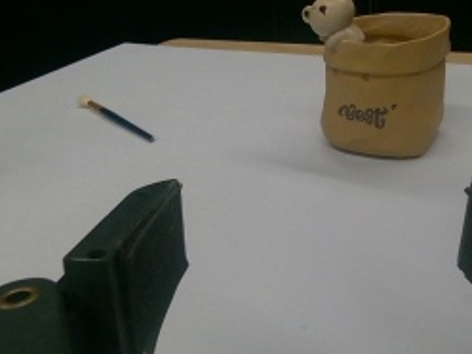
The pot at (383, 84) measures 73 millimetres across.
The straight-line distance between the bear at (334, 14) and the pot at (383, 84) is 50 millimetres.
Weighing the bear at (334, 14) against the brush at (117, 117) for camera distance, the nearer is the bear.
